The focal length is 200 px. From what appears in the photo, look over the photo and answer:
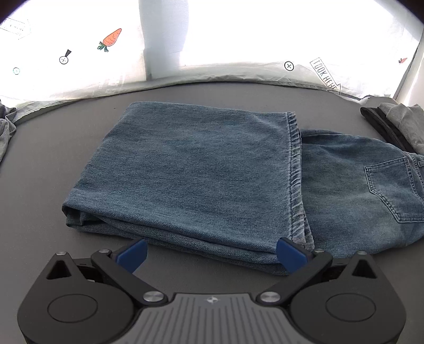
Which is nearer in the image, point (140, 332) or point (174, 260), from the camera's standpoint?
point (140, 332)

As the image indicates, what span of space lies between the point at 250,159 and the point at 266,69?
34.7 centimetres

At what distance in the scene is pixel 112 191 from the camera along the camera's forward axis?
22.2cm

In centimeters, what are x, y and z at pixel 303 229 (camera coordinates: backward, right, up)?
(-18.5, 9.3, -3.8)

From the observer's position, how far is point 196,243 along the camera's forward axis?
0.642ft

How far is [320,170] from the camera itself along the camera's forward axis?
0.879 feet

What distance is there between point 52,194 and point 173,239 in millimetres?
238

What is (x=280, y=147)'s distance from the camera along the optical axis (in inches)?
10.18

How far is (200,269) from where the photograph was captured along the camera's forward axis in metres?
0.207

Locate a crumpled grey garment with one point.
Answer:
(5, 130)

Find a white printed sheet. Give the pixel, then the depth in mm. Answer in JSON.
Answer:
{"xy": [79, 74], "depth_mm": 354}

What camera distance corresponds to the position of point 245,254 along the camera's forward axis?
0.191 meters

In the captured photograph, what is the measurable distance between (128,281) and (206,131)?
25.3cm

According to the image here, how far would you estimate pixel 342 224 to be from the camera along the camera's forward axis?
0.671 ft

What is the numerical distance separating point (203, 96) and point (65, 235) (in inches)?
14.76

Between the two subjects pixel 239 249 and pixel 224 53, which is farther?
pixel 224 53

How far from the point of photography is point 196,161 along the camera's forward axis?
25.6cm

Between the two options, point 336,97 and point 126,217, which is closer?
point 126,217

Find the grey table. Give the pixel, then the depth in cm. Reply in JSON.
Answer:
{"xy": [53, 164], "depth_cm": 28.9}

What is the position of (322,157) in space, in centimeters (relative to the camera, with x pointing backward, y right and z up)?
(-27.8, 17.5, 5.5)
